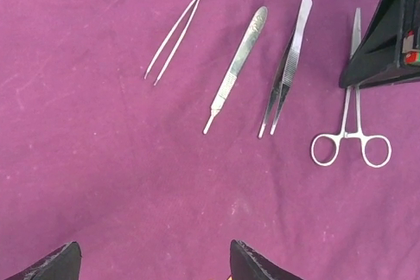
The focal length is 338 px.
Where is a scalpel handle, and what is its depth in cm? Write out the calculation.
Position in the image: (238, 61)
Edge pixels: (204, 133), (265, 7)
Apparent span = √((265 - 204)² + (133 - 7)²) = 140 px
Actual span ≈ 12.1 cm
Distance from the camera = focal length × actual span / apparent span = 338 × 12.1 / 140 = 29.2 cm
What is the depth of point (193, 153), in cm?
27.1
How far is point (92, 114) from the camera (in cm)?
24.7
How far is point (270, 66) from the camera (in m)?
0.287
